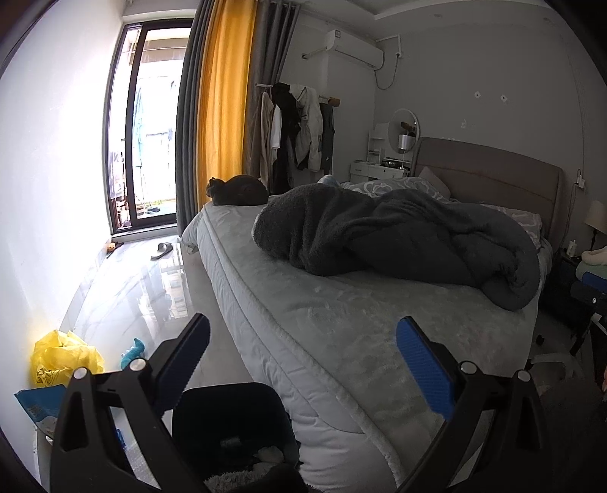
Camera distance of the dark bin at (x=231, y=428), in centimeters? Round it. 45 cm.
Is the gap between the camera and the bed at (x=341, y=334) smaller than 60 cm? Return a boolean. True
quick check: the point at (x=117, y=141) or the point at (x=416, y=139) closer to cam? The point at (x=117, y=141).
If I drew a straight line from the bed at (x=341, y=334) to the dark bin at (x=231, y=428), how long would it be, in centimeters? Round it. 41 cm.
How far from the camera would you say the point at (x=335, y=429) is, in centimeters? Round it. 23 cm.
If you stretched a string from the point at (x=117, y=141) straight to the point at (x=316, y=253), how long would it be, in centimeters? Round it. 228 cm.
